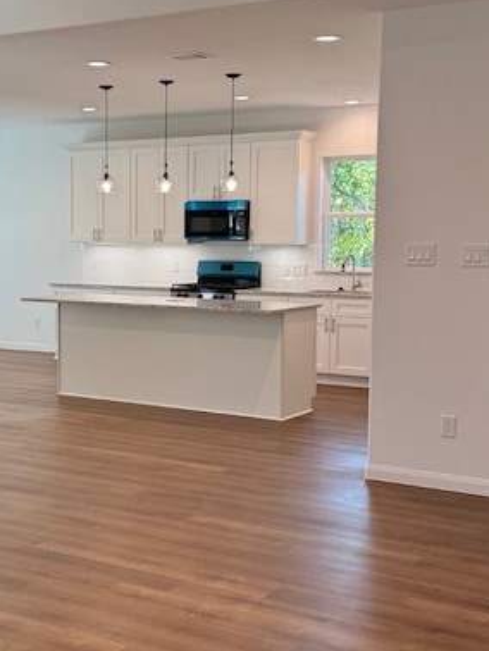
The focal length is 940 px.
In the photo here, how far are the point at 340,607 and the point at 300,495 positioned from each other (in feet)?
5.11

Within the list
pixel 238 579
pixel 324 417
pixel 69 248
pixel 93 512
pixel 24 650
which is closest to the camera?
pixel 24 650

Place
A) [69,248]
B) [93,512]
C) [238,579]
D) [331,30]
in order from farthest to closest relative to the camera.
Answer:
[69,248] > [331,30] > [93,512] > [238,579]

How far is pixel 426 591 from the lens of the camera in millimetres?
3848

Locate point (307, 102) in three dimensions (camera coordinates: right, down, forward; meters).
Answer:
(0.58, -2.10, 9.01)

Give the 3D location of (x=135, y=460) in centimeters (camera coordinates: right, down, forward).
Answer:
(-69, 85, 585)

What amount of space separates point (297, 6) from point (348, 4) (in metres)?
0.27

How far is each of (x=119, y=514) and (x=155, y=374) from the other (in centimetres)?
303

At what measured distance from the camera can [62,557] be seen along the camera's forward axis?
407 cm

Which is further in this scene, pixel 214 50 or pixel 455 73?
pixel 214 50

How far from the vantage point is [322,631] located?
342 cm

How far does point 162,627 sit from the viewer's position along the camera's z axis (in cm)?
337

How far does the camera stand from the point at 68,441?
6329mm

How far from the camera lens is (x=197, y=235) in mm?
9717

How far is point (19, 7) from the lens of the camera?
561 centimetres

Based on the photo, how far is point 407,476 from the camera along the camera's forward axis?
18.0ft

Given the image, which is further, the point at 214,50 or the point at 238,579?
the point at 214,50

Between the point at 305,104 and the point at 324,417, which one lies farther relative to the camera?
the point at 305,104

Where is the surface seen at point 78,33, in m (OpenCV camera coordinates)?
(-1.02, -1.77, 5.67)

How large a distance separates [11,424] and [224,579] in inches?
135

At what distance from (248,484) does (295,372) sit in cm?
212

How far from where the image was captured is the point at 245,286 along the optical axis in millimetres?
9688

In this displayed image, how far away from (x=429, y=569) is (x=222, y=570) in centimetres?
89
